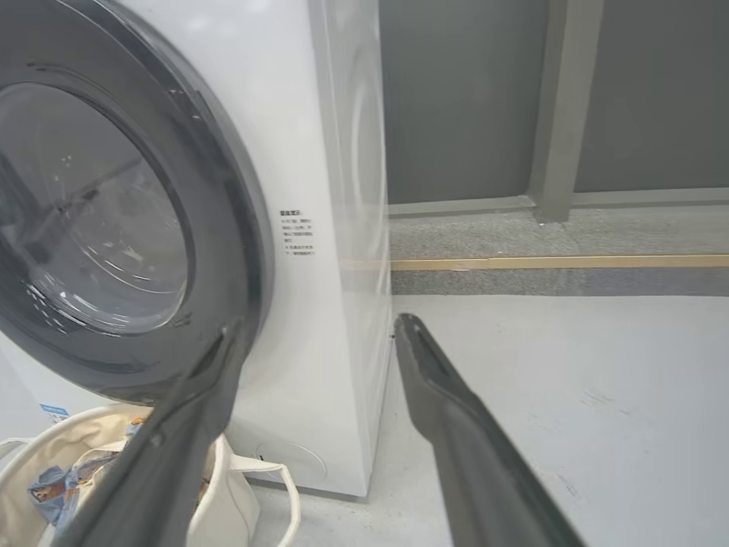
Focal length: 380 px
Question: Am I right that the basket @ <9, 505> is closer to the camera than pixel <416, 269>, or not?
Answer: Yes

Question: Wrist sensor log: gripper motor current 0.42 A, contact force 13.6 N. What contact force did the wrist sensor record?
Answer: The contact force was 13.6 N.

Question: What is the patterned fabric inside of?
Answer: A cream basket

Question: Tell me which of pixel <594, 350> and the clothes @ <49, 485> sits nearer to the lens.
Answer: The clothes @ <49, 485>

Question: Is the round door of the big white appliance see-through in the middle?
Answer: Yes, it is

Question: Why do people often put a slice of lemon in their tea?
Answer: They add it for a fresh, slightly sour flavour.

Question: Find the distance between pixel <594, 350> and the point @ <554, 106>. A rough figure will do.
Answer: 64 cm

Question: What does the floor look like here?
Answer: A pale, whitish floor with some scuffs

